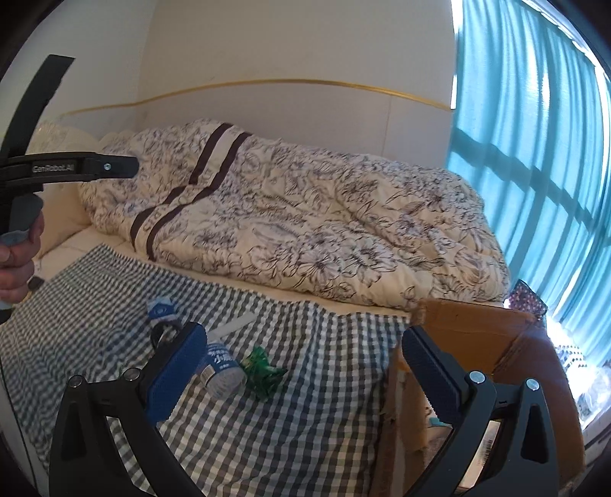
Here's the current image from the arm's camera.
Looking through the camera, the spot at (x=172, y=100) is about 110.6 cm away.
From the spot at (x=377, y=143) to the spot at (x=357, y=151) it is 10.8 cm.
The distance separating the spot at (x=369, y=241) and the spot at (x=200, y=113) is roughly 127.2 cm.
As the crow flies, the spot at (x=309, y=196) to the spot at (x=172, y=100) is 126.9 cm.
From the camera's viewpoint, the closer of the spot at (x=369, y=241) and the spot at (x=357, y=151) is the spot at (x=369, y=241).
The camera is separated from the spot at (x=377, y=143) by 102.7 cm.
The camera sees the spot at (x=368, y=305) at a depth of 46.0 cm.
